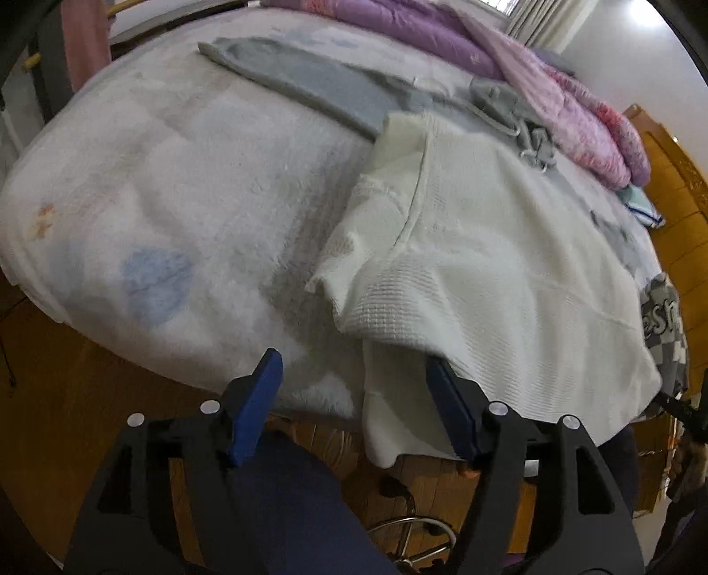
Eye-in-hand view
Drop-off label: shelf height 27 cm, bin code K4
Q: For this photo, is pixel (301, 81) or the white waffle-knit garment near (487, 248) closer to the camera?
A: The white waffle-knit garment near (487, 248)
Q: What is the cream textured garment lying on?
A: It is lying on the bed.
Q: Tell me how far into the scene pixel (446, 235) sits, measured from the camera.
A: 15.8 cm
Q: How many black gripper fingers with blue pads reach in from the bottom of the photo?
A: There are two.
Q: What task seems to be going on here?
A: Someone or something seems to be handling or folding clothes on a bed.
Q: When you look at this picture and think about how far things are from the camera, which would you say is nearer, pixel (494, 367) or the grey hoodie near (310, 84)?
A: Pixel (494, 367)
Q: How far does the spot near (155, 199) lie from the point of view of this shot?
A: 16.2 cm
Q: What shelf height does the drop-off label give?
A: The label gives a shelf height of 27 cm.
